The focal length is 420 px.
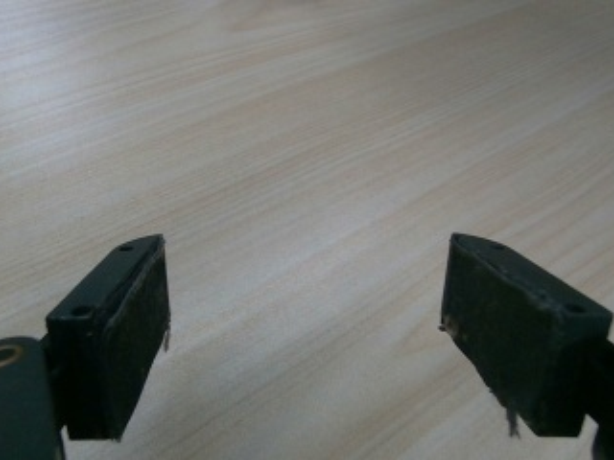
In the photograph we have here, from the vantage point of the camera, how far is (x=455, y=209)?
0.571 feet

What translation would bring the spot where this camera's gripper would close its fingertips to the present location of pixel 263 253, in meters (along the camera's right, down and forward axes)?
(-0.016, 0.001, 0.033)

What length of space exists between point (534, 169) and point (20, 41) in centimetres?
24.7

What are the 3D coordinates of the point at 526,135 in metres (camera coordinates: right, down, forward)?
(0.105, -0.046, 0.207)

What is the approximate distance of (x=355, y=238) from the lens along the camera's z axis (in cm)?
15.8

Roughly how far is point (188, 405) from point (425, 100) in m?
0.17

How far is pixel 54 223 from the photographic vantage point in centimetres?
13.9

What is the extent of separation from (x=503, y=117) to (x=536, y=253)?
7.8cm

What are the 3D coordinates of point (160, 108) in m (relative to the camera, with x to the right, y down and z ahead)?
(-0.064, -0.053, 0.178)

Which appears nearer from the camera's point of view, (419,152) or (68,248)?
(68,248)

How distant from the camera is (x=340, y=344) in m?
0.13

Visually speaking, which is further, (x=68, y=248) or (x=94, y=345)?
(x=68, y=248)

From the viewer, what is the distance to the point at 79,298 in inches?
2.62

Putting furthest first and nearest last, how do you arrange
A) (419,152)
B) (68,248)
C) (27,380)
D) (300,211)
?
(419,152), (300,211), (68,248), (27,380)

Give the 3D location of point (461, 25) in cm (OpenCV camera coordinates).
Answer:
(9.2, -12.2, 25.5)

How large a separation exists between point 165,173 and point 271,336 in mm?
76

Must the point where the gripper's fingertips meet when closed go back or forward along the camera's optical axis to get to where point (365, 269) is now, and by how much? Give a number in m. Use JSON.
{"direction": "forward", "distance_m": 0.037}

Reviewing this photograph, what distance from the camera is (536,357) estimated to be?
2.84 inches

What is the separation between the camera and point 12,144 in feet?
0.51

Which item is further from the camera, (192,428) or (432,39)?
(432,39)

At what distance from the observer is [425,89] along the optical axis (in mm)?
215

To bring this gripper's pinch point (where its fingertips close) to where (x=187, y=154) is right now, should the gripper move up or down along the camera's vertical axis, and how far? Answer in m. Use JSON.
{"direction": "up", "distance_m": 0.038}

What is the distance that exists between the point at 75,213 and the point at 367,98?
14.0 centimetres

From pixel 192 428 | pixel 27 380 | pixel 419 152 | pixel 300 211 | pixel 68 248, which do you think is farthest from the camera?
pixel 419 152

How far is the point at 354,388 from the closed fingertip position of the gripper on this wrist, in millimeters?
45

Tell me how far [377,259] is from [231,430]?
0.249ft

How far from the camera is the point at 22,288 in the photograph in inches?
4.92
